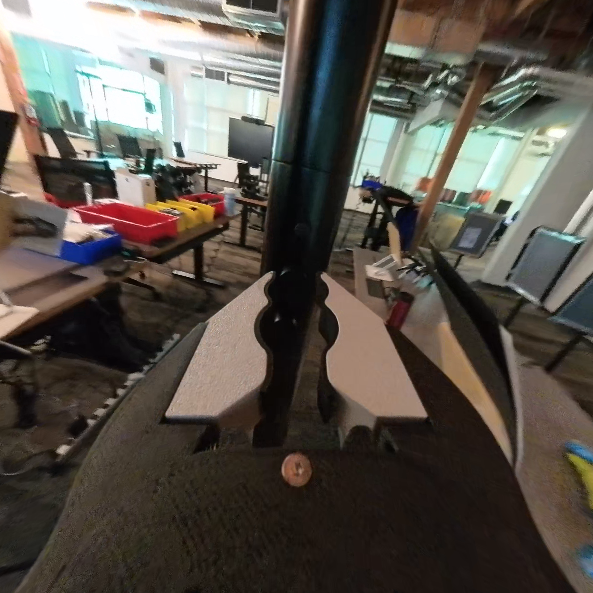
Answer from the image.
Checking the point at (581, 546) against the point at (575, 285), the farther from the camera turns out to be the point at (575, 285).
The depth of the point at (574, 252) is 100.8cm.
From the lens, the point at (493, 148) is about 469.2cm away.
